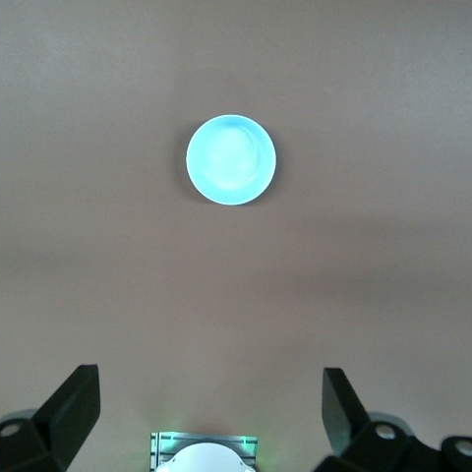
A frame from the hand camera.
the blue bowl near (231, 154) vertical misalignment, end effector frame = Up: 13 cm.
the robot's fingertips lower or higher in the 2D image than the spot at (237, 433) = Higher.
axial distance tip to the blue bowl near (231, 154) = 41 cm.
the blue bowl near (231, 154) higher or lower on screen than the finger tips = Higher.
